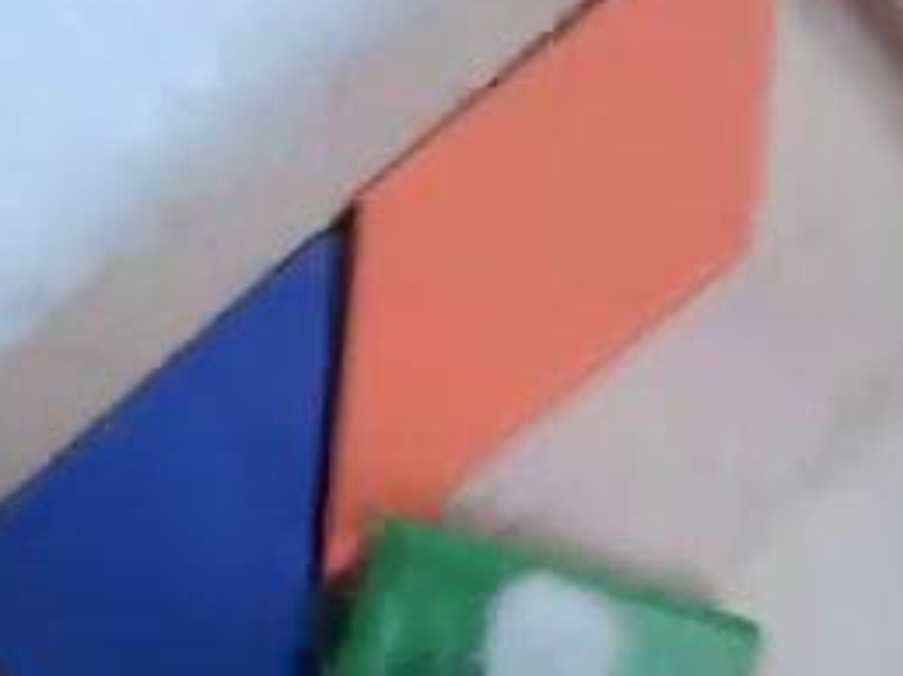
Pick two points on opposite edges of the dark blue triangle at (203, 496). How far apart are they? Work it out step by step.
Physical size: about 2.7 cm
Edges: (123, 402), (316, 628)
Size in pixels = sqrt((316 - 123)^2 + (628 - 402)^2) = 297 px
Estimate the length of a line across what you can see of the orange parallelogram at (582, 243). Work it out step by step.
Physical size: about 2.6 cm
Edges: (467, 105), (653, 328)
Size in pixels = sqrt((653 - 467)^2 + (328 - 105)^2) = 290 px
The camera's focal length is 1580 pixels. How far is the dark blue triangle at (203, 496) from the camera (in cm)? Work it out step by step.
Depth = focal length * physical size / size in pixels = 1580 * 2.7 / 297 = 14.4 cm
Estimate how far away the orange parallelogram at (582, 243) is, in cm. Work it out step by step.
Depth = focal length * physical size / size in pixels = 1580 * 2.6 / 290 = 14.2 cm
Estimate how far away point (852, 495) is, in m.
0.15
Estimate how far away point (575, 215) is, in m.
0.14
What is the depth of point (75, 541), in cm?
14.1
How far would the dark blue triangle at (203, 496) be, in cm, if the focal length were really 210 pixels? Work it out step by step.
Depth = focal length * physical size / size in pixels = 210 * 2.7 / 297 = 1.9 cm
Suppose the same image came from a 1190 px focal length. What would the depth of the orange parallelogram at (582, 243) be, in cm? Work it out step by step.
Depth = focal length * physical size / size in pixels = 1190 * 2.6 / 290 = 10.7 cm
